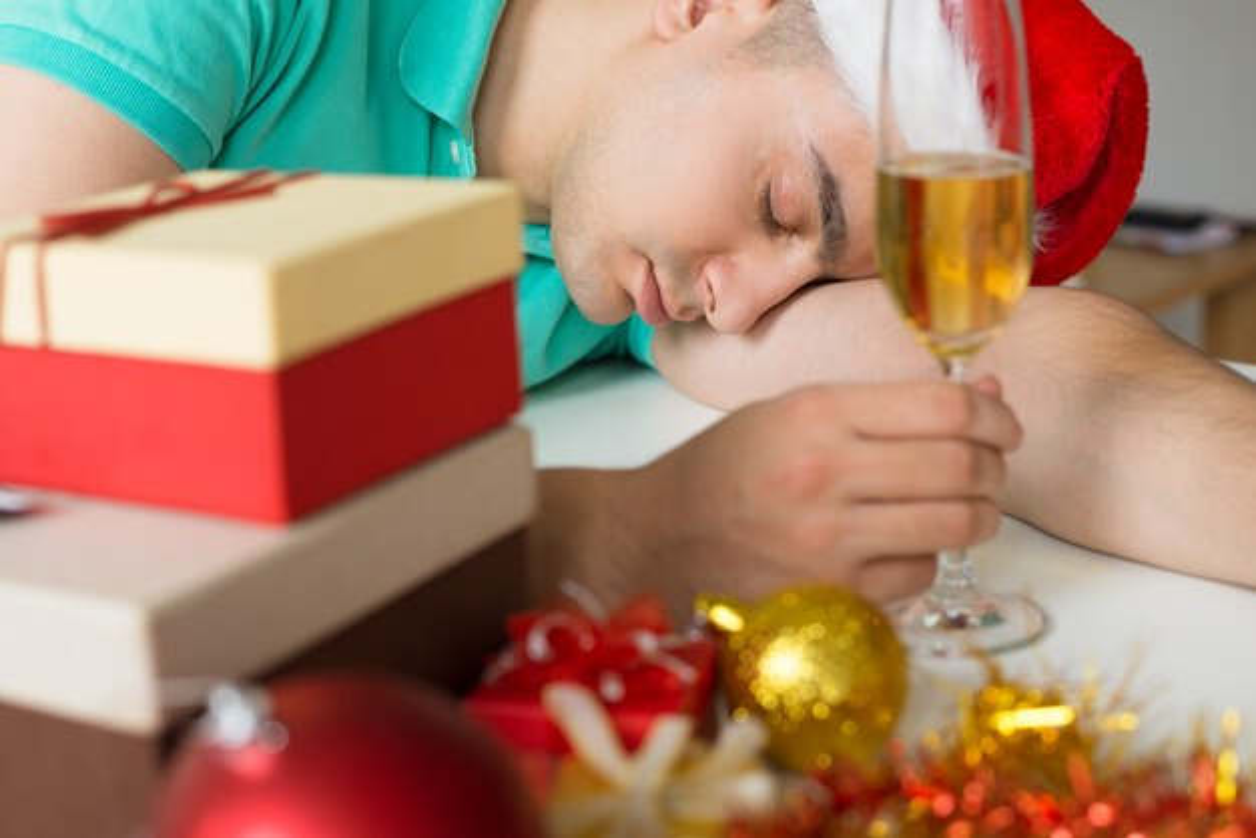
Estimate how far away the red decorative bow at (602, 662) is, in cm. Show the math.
Endpoints: (466, 702), (715, 675)
Actual size: about 9.8 cm
Apparent size = sqrt((715 - 466)^2 + (702 - 675)^2) = 250 px
Focal length: about 1690 px
Depth = focal length * actual size / apparent size = 1690 * 9.8 / 250 = 66.2 cm
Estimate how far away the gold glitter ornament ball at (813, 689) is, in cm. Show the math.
Endpoints: (722, 677), (907, 677)
Actual size: about 7.6 cm
Apparent size = 907 - 722 = 185 px
Depth = focal length * actual size / apparent size = 1690 * 7.6 / 185 = 69.4 cm
